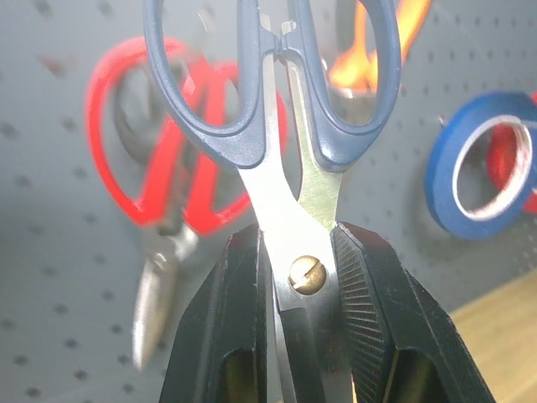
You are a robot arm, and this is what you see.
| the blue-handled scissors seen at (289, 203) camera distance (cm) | 9.5 |
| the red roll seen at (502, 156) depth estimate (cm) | 30.7 |
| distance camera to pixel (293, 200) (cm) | 9.5 |
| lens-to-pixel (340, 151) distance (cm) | 9.5 |
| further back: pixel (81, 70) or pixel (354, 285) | pixel (81, 70) |
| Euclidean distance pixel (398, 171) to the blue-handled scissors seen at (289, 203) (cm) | 22.5 |
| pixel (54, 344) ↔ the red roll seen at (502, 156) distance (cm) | 36.2 |
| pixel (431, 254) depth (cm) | 35.2 |
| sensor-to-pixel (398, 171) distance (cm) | 29.6 |
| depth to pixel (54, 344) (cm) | 22.4 |
